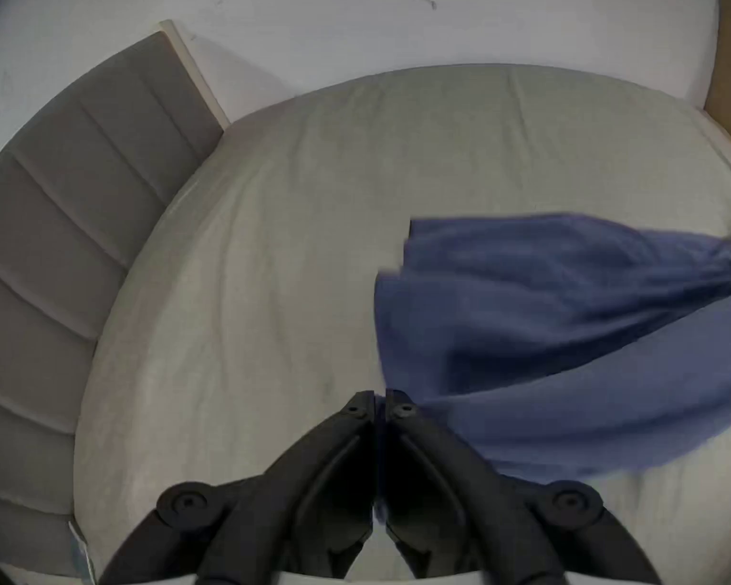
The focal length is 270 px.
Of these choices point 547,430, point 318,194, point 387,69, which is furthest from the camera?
point 387,69

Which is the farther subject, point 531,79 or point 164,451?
point 531,79

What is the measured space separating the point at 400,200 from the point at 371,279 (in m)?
0.090

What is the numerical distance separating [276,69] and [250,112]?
14.8 centimetres

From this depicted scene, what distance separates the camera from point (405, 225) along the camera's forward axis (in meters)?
0.230

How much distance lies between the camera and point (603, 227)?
170 millimetres

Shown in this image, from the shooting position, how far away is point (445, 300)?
0.583ft

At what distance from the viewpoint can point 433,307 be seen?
7.01 inches

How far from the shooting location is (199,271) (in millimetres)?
285

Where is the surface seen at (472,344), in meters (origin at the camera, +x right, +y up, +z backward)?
(0.066, -0.033, -0.159)

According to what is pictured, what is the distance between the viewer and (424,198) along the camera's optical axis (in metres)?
0.241

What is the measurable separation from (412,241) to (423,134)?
0.181m

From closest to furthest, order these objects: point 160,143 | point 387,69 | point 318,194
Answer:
1. point 318,194
2. point 160,143
3. point 387,69

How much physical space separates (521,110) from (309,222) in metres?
0.334

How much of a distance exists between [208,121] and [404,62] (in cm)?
50.9

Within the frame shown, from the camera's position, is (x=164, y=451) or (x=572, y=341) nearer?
(x=572, y=341)

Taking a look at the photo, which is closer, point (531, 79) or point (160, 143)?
point (531, 79)

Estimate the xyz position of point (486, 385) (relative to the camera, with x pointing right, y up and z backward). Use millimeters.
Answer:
(74, -58, -149)

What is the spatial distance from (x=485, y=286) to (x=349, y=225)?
134mm

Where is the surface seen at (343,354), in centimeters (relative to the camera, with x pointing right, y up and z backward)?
(-1.5, -4.3, -18.8)

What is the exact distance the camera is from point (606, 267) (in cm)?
15.6

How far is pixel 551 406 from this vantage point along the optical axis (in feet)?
0.405

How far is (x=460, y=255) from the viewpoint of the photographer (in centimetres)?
19.7
